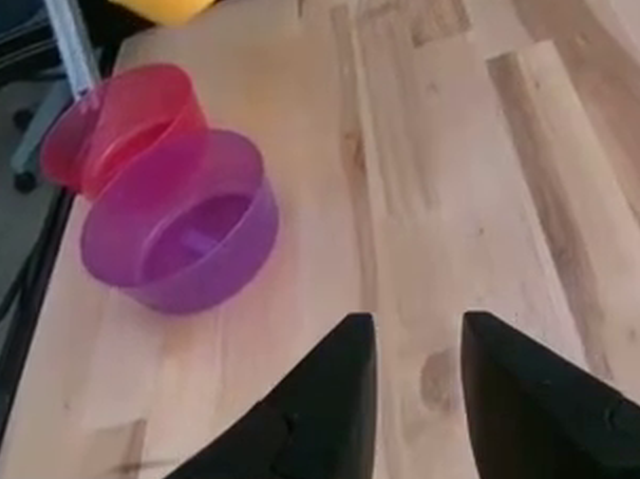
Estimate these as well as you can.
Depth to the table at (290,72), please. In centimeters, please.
53.5 cm

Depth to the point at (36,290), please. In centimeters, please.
48.1 cm

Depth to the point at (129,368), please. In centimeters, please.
40.1 cm

